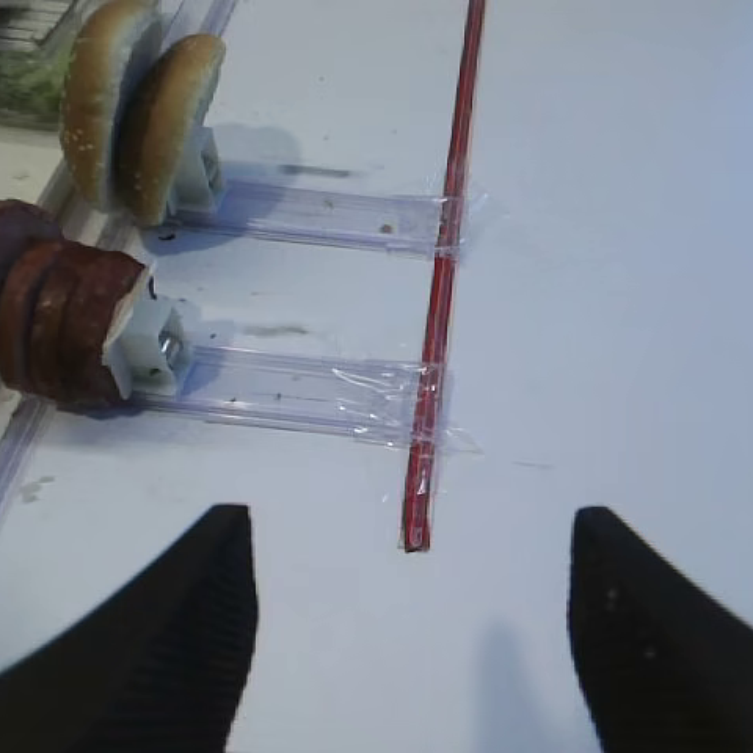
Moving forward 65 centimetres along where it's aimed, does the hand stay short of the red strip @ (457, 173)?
no

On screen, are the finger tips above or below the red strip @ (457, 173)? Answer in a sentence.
In the frame, the finger tips are below the red strip @ (457, 173).

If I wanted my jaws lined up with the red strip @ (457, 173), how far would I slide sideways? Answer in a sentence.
The lateral offset of the red strip @ (457, 173) from the gripper fingertips is 2.7 centimetres to the right.

